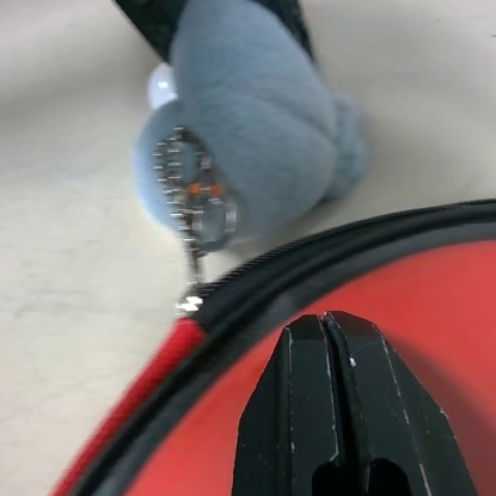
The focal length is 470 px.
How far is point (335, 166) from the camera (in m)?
0.140
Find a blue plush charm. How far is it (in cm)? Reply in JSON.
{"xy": [282, 140], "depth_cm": 12.4}
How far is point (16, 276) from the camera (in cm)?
15.5
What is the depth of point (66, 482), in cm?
9.5
